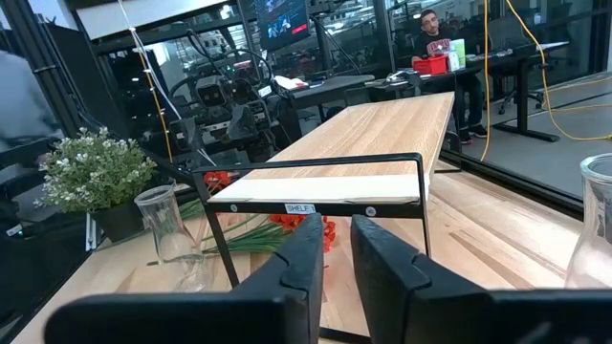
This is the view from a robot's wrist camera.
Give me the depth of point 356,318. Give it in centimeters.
The camera is 31.0 cm from point 356,318.
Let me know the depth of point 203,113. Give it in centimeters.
About 60.2 cm from the camera.
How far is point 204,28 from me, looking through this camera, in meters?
Looks like 3.168 m.
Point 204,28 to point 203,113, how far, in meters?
About 3.044 m apart.
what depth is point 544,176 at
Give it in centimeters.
Its depth is about 212.6 cm.
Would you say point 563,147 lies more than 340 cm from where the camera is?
no
